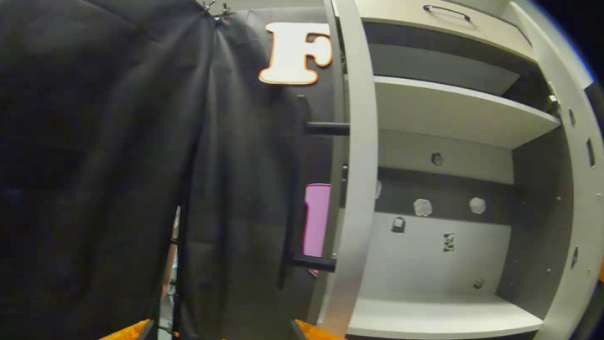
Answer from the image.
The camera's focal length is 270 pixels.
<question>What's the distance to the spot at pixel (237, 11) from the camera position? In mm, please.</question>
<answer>858</answer>
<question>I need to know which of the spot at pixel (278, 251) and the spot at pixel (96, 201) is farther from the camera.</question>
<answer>spot at pixel (278, 251)</answer>
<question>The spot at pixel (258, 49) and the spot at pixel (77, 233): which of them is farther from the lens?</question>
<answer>spot at pixel (258, 49)</answer>
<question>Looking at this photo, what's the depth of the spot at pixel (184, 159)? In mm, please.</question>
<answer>634</answer>
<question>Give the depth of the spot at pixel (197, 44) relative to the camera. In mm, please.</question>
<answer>725</answer>
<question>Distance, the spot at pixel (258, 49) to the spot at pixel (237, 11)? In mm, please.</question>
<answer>276</answer>
